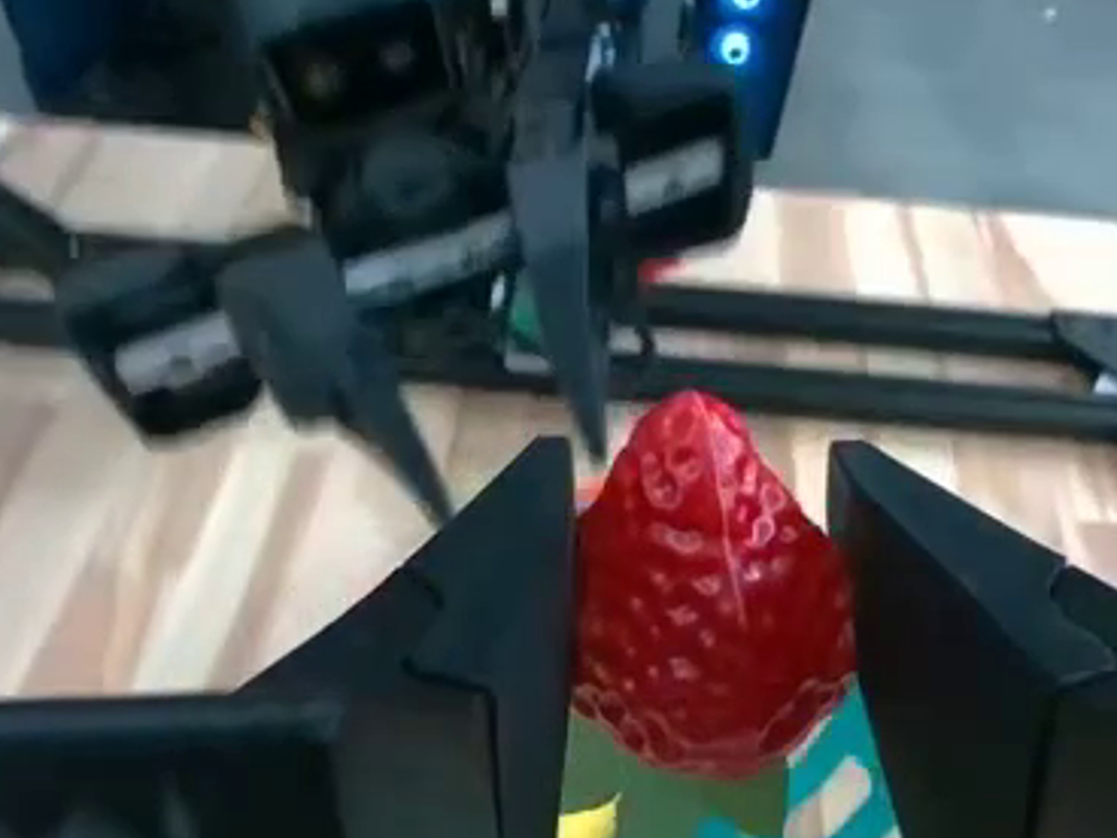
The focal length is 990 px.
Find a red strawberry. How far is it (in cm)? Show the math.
Location: (714, 623)
Opposite edges: (711, 775), (719, 402)
Size in the image = sqrt((719 - 711)**2 + (775 - 402)**2) = 373 px
Actual size ~ 3.7 cm
Distance from the camera = focal length * actual size / size in the image = 990 * 3.7 / 373 = 9.8 cm
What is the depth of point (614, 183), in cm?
26.1
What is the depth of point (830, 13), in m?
2.679
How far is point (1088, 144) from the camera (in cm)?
233.4
